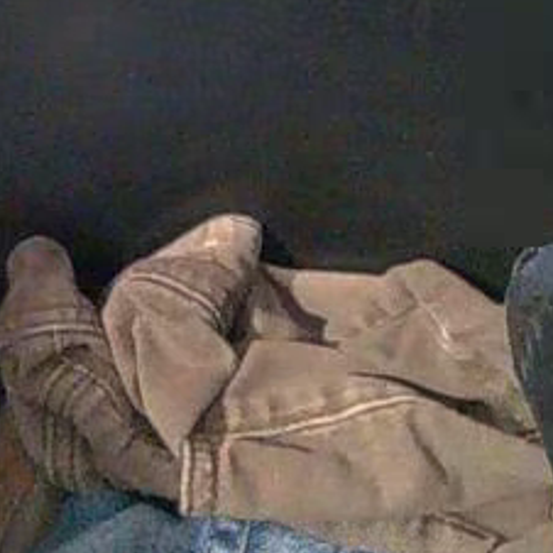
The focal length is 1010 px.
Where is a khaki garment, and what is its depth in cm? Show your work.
Position in the image: (351, 412)
Edge pixels: (299, 528), (405, 264)
Size in the image = √((405 - 299)² + (528 - 264)²) = 284 px
Real size ≈ 8.1 cm
Distance = focal length · real size / size in the image = 1010 · 8.1 / 284 = 28.8 cm
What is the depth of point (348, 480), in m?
0.261
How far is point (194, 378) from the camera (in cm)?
28.5
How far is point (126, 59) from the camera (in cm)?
28.7
